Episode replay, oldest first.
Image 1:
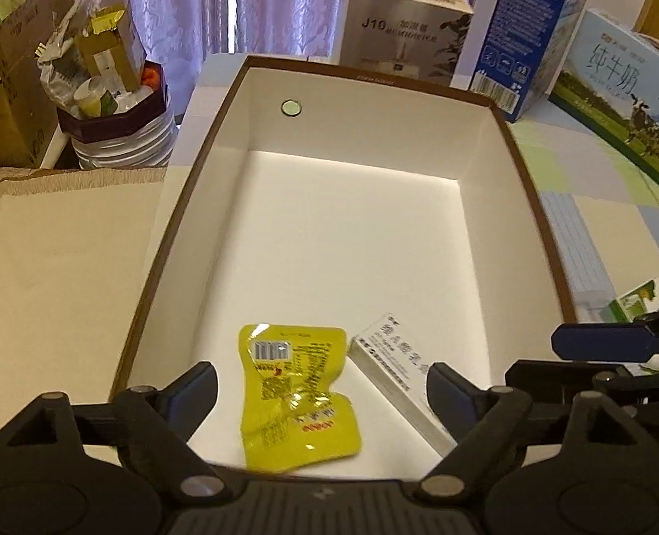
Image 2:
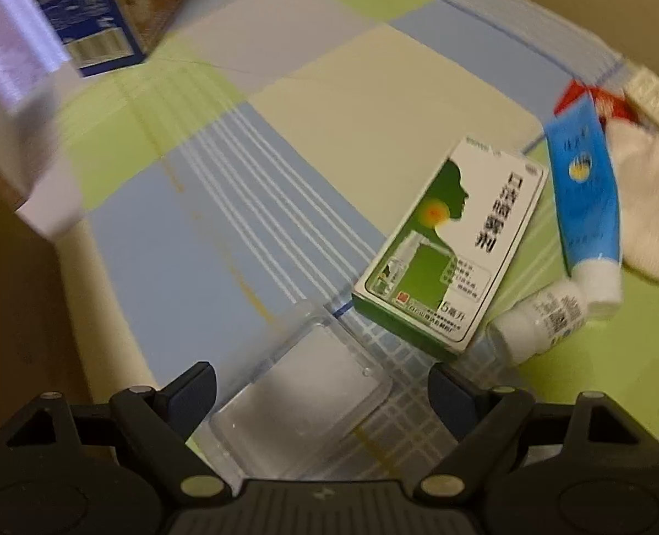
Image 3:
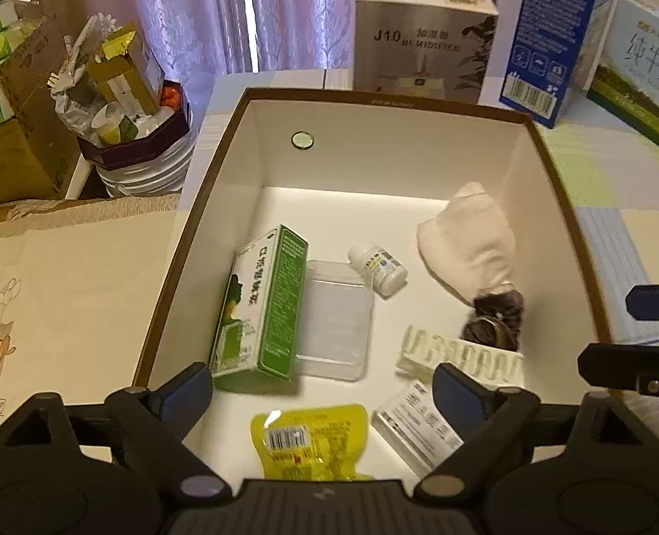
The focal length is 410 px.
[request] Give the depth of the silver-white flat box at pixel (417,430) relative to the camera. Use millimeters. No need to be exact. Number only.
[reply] 244
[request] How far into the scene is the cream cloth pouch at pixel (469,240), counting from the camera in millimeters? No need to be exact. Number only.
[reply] 320
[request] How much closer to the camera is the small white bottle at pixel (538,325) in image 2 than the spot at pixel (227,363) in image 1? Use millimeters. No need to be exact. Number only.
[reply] 129
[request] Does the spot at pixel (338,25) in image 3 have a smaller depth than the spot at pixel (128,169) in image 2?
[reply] No
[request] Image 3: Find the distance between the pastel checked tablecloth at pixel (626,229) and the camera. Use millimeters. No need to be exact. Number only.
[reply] 381
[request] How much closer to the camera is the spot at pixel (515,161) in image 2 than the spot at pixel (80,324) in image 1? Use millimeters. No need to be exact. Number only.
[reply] 378
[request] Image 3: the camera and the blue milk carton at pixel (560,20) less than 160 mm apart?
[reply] No
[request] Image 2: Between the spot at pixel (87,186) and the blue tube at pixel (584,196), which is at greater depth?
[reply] spot at pixel (87,186)
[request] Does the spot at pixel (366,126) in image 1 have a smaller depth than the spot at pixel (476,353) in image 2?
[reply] No
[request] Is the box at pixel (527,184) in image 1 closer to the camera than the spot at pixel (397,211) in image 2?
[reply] No
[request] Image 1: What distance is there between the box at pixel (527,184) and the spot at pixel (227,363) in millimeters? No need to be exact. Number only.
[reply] 266
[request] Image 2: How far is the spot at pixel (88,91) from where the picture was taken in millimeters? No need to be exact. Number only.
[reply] 333
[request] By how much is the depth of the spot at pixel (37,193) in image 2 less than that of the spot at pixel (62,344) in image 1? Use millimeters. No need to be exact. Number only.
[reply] 267
